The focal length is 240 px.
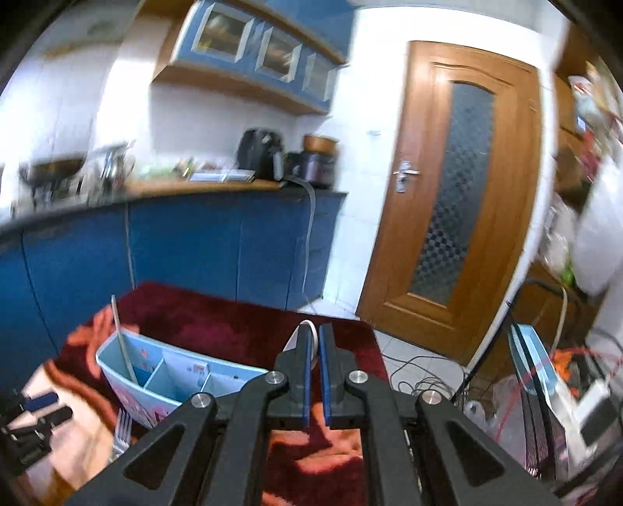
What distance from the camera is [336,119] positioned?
4.464 feet

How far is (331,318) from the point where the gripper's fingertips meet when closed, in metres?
0.383

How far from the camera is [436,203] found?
1.110 m

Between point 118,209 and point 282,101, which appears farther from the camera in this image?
point 282,101

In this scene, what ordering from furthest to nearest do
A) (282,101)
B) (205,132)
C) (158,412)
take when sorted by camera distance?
(282,101), (205,132), (158,412)

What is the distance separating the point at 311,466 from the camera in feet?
0.669

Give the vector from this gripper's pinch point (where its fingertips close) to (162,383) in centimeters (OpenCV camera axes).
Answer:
(-16.9, 9.1, 7.9)

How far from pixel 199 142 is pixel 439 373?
187.9 centimetres

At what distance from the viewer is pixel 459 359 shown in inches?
48.43

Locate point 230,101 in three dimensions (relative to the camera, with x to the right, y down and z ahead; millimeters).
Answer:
(-477, -989, 1083)

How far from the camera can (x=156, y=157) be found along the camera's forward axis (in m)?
0.908

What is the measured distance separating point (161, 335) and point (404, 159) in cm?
129.3

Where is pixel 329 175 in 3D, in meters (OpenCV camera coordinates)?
(0.106, -0.574, 1.374)

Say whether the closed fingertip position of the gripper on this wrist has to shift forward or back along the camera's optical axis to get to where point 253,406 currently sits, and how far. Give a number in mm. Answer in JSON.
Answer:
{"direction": "back", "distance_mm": 64}

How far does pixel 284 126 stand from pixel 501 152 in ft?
4.645

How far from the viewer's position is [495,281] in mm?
1026

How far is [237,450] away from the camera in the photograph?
47 mm

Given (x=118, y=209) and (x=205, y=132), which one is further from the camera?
(x=205, y=132)

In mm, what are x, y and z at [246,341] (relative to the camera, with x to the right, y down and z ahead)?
(-114, 125, 393)

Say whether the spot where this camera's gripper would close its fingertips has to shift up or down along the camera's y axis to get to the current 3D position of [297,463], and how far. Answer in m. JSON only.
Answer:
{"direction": "down", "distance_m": 0.184}

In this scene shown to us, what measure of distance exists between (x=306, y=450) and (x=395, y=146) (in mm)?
1384

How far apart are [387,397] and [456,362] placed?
158.4 centimetres

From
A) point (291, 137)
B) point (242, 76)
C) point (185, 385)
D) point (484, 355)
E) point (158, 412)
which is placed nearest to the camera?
point (158, 412)

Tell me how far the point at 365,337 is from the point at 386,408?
41.4 cm

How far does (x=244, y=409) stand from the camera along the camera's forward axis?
0.063 meters

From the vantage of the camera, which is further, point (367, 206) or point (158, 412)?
point (367, 206)

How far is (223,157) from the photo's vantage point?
122.7cm
